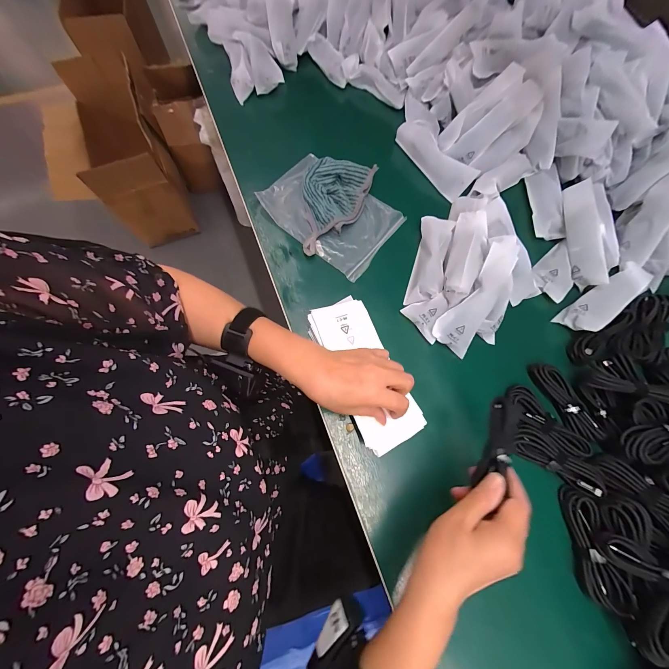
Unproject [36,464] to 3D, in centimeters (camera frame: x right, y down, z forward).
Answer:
(-14.6, 6.4, 13.8)

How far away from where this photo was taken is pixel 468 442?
1.280 ft

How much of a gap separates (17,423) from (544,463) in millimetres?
481

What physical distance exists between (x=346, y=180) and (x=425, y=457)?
0.45 m

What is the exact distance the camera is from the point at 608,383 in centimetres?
35.2

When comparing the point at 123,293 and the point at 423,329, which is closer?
the point at 123,293

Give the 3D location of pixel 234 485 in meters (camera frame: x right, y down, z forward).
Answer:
(-0.080, 0.121, 0.227)

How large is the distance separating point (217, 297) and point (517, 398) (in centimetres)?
40.2

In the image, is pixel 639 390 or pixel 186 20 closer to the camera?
pixel 639 390

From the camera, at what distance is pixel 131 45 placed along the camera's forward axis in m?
1.09

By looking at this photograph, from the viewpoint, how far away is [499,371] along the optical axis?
402 millimetres

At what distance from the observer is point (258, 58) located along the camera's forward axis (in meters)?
0.54

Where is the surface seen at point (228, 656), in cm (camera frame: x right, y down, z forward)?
(-7.1, 21.8, 19.1)

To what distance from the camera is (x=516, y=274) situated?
406 millimetres

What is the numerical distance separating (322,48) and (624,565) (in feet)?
2.98

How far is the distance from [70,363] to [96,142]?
1.60 m

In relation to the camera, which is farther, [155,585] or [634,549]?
[634,549]

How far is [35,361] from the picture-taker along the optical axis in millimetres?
155

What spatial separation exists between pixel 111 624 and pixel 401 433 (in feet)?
0.94

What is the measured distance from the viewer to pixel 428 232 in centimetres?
42.1

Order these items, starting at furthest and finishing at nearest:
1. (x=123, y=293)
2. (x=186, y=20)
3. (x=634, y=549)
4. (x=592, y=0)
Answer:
(x=186, y=20)
(x=592, y=0)
(x=634, y=549)
(x=123, y=293)

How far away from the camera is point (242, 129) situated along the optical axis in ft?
1.88

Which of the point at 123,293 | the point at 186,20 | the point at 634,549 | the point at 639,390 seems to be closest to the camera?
the point at 123,293
